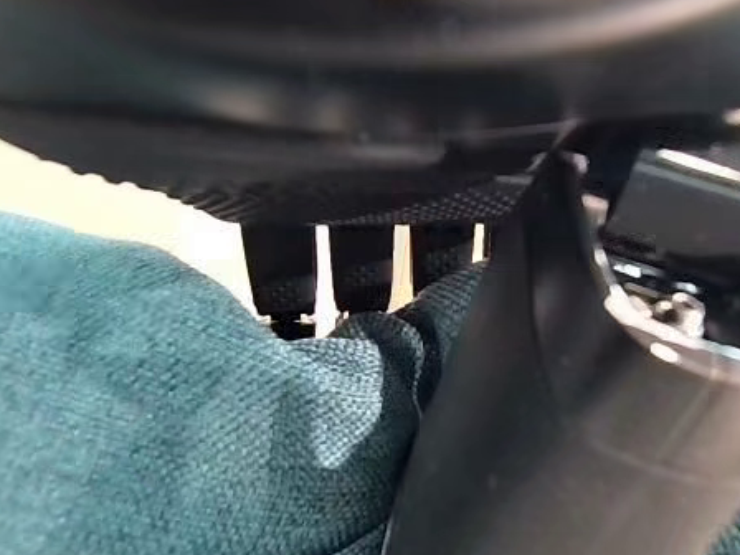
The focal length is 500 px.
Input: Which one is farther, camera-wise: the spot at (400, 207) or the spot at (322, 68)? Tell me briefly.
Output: Probably the spot at (400, 207).
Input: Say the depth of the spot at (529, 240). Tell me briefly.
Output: Estimated at 0.067 metres.
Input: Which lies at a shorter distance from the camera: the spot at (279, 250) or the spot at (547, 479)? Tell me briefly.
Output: The spot at (547, 479) is closer.
